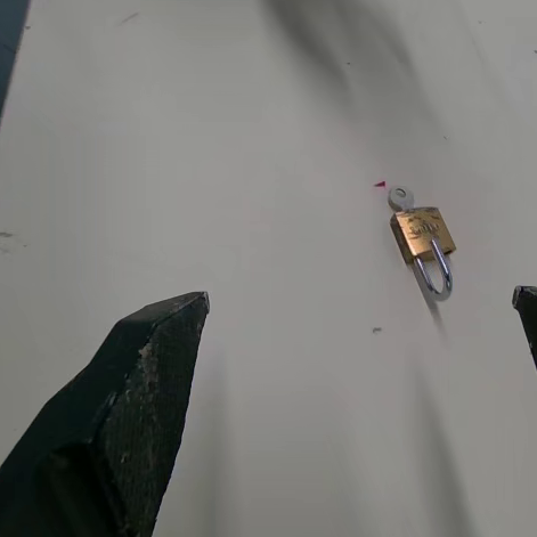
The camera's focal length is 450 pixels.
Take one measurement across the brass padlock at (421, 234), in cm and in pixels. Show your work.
Physical size ~ 5.9 cm
Endpoints: (402, 188), (447, 296)
Size in pixels = sqrt((447 - 402)**2 + (296 - 188)**2) = 117 px
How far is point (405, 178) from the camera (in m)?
0.233
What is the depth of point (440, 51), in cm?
29.0
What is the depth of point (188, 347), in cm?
8.7
